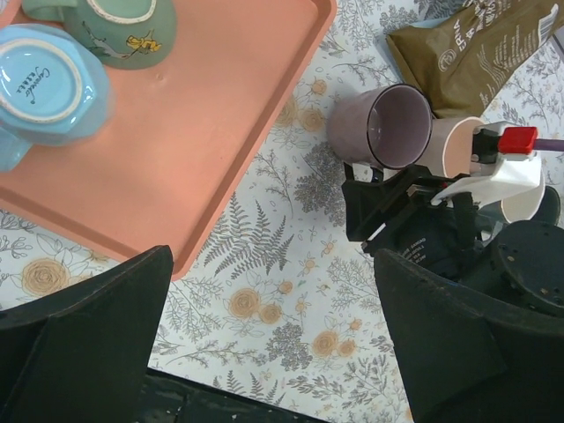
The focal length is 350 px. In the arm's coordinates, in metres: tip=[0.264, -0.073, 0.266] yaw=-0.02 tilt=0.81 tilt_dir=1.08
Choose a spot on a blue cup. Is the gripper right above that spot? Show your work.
Blue cup: at (55, 90)
Going straight down, the gripper lands at: (176, 195)
Error right in the image: about -0.088 m
Error up in the image: about 0.080 m
Image right, in the arm's axes = (cos(yaw), sin(yaw)) = (cos(-0.02), sin(-0.02)) = (1.000, -0.020)
Image up, in the arm's axes = (-sin(yaw), cos(yaw)) = (0.020, 1.000)
Move = error right * image right + error up * image up = -0.088 * (1.000, -0.020) + 0.080 * (0.020, 1.000) = (-0.086, 0.082) m
Goal = tip + move = (0.264, -0.073) + (-0.086, 0.082) = (0.178, 0.009) m
Distance to move = sqrt((-0.086)^2 + 0.082^2) = 0.119 m
Lined up (within 0.02 m)? 0.119 >= 0.02, so no
